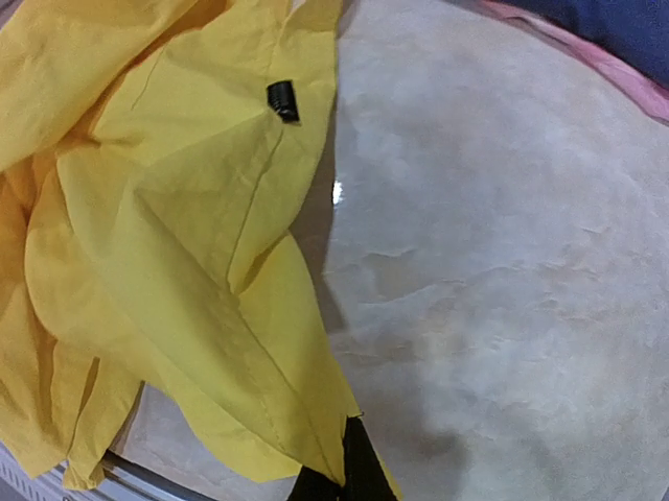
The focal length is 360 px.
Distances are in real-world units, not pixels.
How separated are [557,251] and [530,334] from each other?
57 mm

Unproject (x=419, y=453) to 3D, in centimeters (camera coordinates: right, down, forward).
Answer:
(5.4, 13.2, 20.0)

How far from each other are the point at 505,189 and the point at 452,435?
0.161 m

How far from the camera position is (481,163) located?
8.21 inches

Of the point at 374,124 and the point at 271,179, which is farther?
the point at 374,124

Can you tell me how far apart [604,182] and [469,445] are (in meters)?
0.206

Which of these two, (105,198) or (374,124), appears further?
(374,124)

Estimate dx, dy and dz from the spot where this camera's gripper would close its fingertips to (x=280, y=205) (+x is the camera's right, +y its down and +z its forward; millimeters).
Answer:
(-30, -76, 91)

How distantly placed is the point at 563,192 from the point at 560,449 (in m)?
0.183

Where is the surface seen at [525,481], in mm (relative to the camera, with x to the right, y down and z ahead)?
(136, 168, 194)

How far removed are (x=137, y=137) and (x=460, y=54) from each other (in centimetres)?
22.0

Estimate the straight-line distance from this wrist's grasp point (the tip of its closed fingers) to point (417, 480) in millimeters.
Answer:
155

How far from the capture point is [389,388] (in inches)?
8.01

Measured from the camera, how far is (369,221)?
0.689 ft

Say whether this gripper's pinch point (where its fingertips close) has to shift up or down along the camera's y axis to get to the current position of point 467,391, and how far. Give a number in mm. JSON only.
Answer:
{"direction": "down", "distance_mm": 37}

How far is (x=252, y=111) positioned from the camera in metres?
0.190

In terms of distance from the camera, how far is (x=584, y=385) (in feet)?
0.644

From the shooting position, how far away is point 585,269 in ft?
0.660

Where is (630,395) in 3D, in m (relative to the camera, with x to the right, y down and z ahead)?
(0.227, 0.112, 0.193)

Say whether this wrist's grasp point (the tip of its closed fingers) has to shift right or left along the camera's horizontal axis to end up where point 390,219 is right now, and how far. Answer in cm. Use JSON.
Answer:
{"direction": "right", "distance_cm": 3.1}

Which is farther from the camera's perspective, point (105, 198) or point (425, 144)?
point (425, 144)

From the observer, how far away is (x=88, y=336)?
0.555 ft

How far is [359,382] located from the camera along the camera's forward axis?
0.204 m

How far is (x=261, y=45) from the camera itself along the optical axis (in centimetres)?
20.6

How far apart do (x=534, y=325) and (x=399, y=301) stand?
0.301ft
